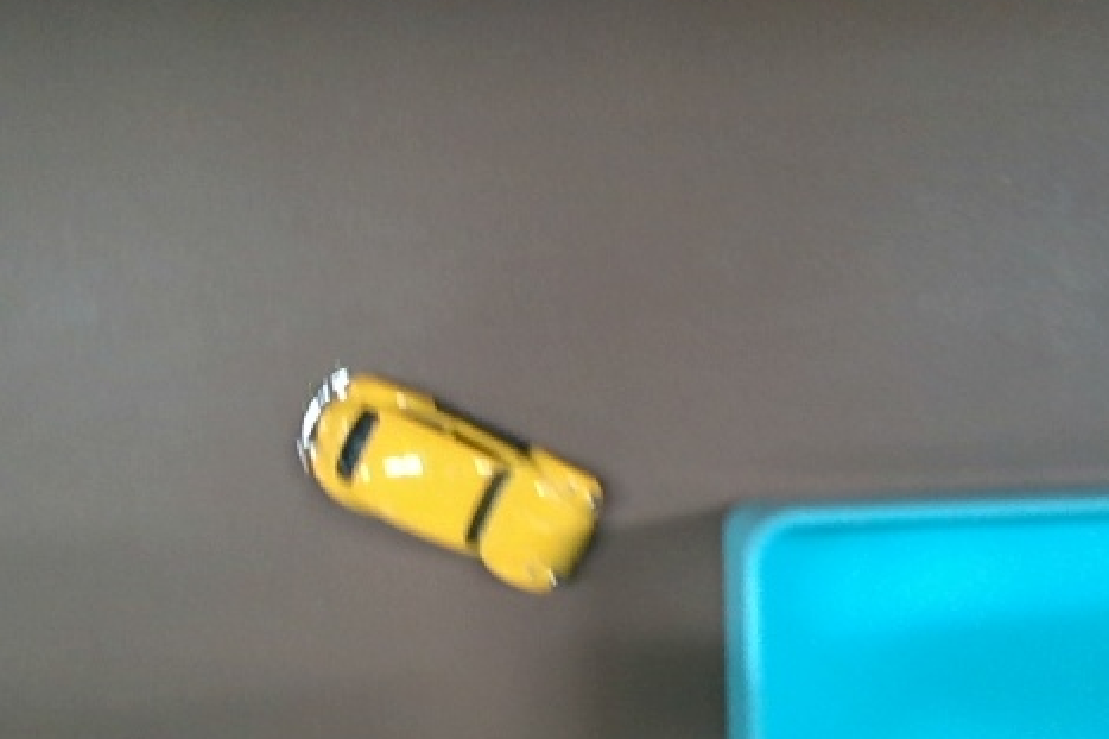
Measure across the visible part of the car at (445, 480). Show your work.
Actual span: about 4.5 cm
Edge pixels: (419, 537), (474, 421)
Span in pixels = sqrt((474 - 419)^2 + (537 - 421)^2) = 128 px
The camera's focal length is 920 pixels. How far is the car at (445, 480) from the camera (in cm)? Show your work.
Distance = focal length * actual span / span in pixels = 920 * 4.5 / 128 = 32.3 cm
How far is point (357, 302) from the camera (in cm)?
34.3
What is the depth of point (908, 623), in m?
0.349
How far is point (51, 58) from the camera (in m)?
0.335
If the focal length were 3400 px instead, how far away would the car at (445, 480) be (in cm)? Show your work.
Distance = focal length * actual span / span in pixels = 3400 * 4.5 / 128 = 119.5 cm
